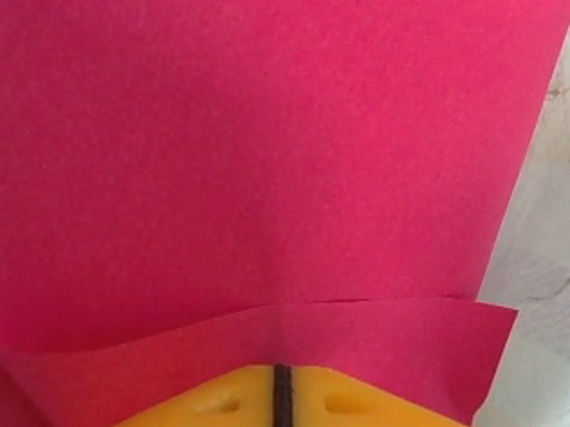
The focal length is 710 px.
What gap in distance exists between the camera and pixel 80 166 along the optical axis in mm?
65

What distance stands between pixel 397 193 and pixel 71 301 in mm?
50

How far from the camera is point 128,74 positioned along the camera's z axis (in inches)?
2.54

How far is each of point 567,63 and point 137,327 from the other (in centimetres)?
9.2

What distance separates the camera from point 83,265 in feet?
0.227

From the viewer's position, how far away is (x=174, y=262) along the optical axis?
77mm

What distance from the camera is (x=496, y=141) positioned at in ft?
0.381

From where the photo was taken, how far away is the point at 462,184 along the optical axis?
0.113 m

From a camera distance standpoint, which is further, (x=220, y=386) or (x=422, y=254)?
(x=422, y=254)

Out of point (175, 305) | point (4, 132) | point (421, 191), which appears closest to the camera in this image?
point (4, 132)

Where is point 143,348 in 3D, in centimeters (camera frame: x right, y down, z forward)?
(-1.5, 1.4, 7.8)

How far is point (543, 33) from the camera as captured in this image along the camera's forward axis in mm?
115

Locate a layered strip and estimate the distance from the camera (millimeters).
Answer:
(289, 29), 76 millimeters

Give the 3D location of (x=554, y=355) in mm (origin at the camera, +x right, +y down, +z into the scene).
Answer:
(65, 34, 174)

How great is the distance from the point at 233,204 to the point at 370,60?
2.6 centimetres

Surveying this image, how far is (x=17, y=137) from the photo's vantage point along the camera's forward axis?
0.195 feet

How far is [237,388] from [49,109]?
41mm

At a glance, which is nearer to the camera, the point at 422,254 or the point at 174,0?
the point at 174,0
